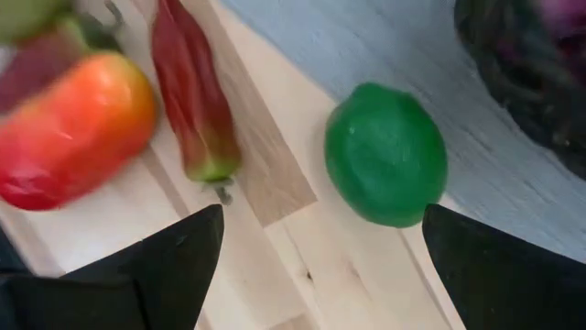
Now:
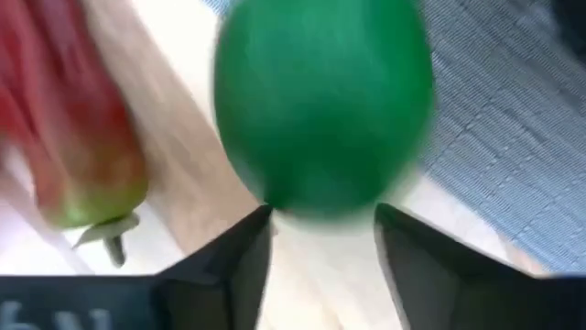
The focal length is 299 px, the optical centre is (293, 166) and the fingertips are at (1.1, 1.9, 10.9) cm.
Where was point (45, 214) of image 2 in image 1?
[188, 172]
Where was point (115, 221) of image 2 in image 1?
[221, 180]
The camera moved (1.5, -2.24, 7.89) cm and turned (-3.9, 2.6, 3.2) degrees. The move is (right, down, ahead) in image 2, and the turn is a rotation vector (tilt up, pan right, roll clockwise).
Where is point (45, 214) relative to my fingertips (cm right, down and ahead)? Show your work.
Same point in image 1: (188, 172)
Lens distortion: small
Corrected for the turn = (188, 172) rotated by (3.9, -2.6, -3.2) degrees = (172, 158)
Disparity in x = 172 - 45 = 127 px
Pixels from centre = 172 - 293 = -121 px
Depth = (focal length * move right - pixels from centre * move ahead) / disparity = (299 * 1.5 - (-121) * 7.89) / 127 = (448.5 - (-954.69)) / 127 = 1403.19 / 127 = 11.0 cm
Right of the camera ≈ -9.3 cm
Down from the camera ≈ 1.8 cm
Offset = (right, down, depth) - fingertips = (-9.3, 1.8, 11.0) - (1.1, 1.9, 10.9) = (-10.4, -0.1, 0.1) cm
Between the fingers? no
